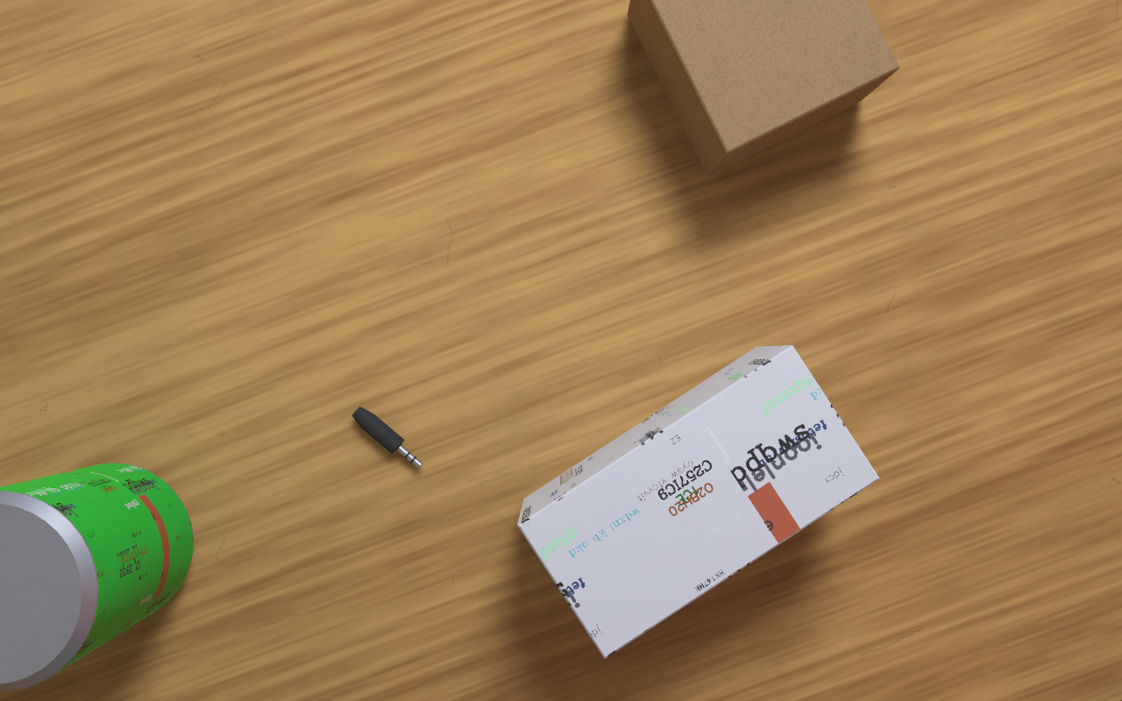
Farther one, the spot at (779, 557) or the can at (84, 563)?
spot at (779, 557)
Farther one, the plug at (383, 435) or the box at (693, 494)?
plug
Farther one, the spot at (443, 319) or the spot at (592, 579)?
spot at (443, 319)
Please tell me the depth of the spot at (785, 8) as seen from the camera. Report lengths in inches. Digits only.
17.3
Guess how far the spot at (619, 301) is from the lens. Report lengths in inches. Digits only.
19.5
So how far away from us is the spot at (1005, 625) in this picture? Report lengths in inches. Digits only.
19.5
